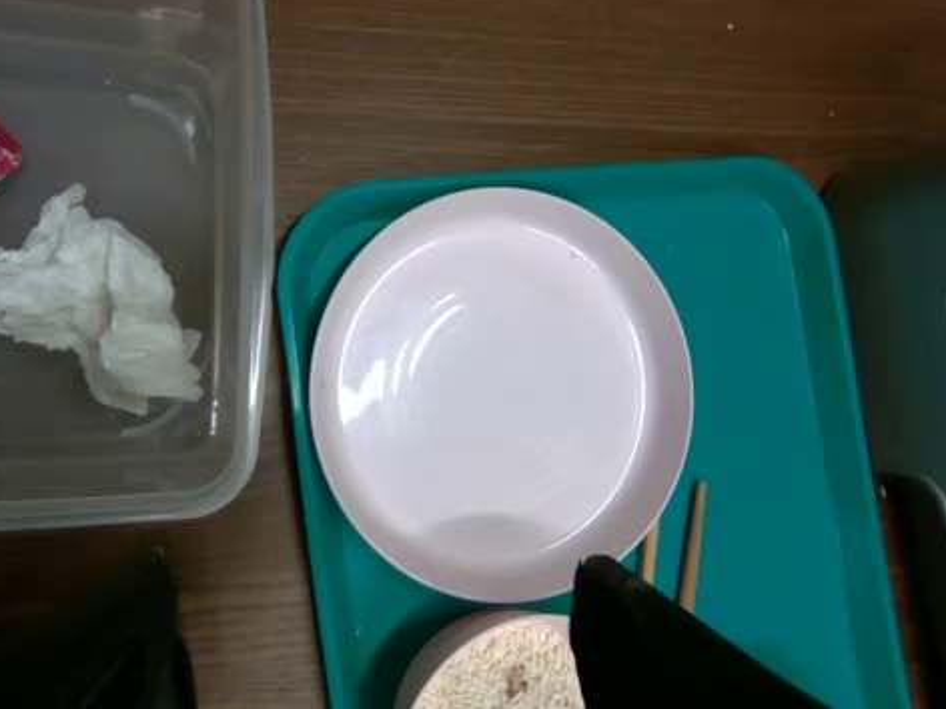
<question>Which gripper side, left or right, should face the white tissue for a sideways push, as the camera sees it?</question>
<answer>left</answer>
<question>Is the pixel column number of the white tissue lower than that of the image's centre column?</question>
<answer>yes</answer>
